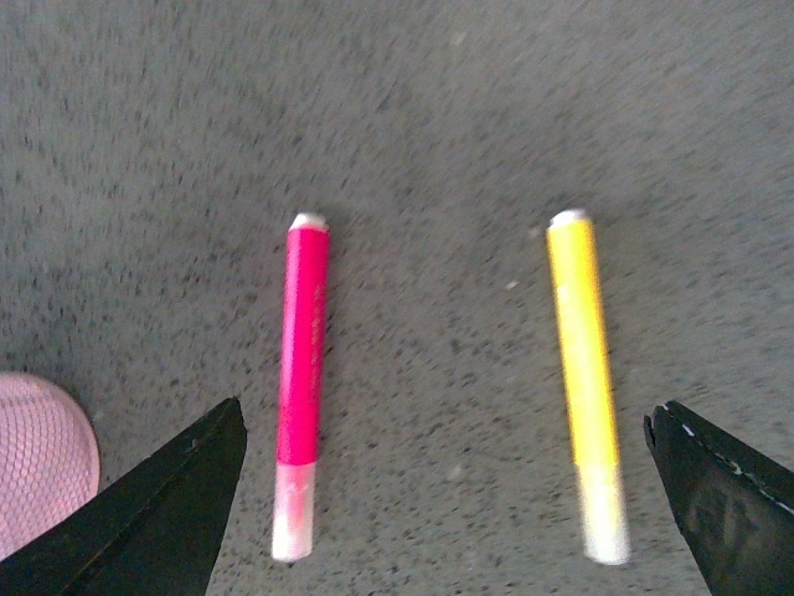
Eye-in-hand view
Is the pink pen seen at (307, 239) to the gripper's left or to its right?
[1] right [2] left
2
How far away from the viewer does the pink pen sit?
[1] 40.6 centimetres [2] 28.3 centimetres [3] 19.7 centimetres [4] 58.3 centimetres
3
